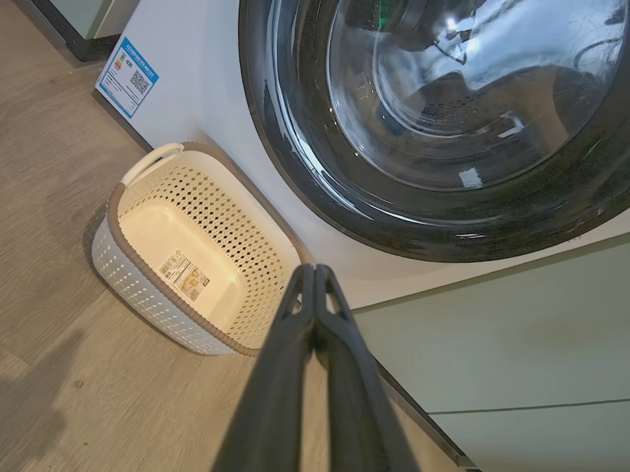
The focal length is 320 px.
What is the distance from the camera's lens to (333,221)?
18.58 inches

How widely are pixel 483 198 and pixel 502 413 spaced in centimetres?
60.3

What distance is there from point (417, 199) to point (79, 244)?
1.518ft

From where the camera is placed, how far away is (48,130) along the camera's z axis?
46.0 centimetres

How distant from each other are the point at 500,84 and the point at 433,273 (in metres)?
0.289

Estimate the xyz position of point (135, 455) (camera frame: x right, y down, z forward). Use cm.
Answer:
(-22.5, 27.5, 39.7)

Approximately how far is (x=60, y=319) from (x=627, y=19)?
681mm

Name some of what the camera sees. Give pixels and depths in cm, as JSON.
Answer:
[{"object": "door", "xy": [487, 132], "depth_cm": 37.1}, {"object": "basket", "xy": [205, 216], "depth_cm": 56.4}]

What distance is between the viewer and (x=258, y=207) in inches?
20.96

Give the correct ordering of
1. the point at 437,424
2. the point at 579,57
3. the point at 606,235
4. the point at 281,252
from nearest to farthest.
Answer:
the point at 579,57, the point at 606,235, the point at 281,252, the point at 437,424

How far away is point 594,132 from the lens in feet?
1.035

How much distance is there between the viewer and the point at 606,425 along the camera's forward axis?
2.121 ft

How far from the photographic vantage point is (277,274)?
0.566 meters

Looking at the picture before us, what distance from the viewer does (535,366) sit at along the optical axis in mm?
590

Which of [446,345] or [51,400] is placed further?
[446,345]

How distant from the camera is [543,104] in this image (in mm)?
332

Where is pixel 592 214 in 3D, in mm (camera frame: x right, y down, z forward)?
(306, -24, 344)

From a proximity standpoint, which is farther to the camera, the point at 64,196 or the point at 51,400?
the point at 64,196
